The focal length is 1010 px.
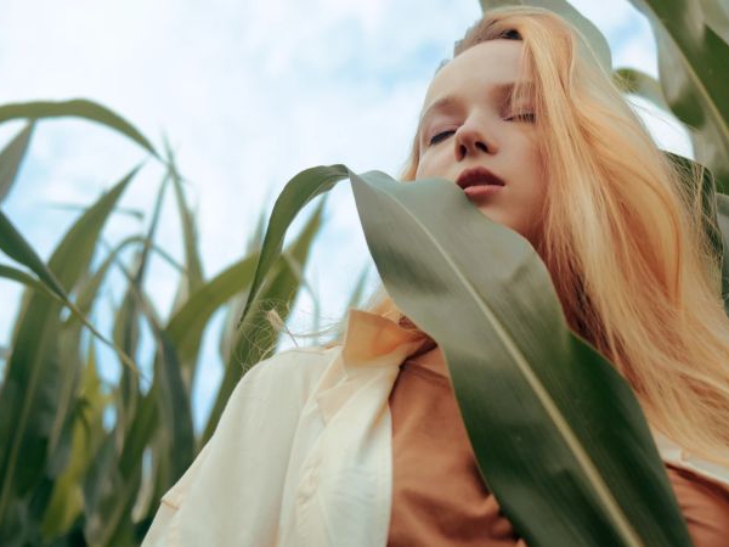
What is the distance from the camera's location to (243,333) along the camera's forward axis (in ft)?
2.85

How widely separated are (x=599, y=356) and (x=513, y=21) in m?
0.43

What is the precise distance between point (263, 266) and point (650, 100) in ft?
1.63

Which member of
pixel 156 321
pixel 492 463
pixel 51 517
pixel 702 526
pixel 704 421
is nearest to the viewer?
pixel 492 463

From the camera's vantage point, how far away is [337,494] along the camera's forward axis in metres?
0.50

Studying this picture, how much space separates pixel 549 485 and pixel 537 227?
253 mm

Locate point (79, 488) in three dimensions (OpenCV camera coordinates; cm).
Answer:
(-30, 22, 108)

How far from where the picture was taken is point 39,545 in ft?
2.96

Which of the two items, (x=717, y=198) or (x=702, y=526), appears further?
(x=717, y=198)

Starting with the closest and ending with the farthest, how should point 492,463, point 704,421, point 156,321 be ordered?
point 492,463, point 704,421, point 156,321

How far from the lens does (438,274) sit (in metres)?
0.45

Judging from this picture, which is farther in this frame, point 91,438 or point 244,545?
point 91,438

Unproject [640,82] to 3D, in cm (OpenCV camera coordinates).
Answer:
(25, -17, 90)

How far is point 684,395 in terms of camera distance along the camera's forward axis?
1.98ft

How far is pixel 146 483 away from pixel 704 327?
2.11 feet

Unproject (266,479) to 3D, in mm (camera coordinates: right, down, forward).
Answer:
(-53, 111, 549)

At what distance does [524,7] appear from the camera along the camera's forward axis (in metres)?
0.81

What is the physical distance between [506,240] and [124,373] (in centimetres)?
67

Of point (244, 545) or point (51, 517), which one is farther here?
point (51, 517)

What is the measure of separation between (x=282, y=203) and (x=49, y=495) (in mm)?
525

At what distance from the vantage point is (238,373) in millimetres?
884

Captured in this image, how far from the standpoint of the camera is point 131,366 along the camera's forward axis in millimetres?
931

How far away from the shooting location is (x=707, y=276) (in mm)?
687
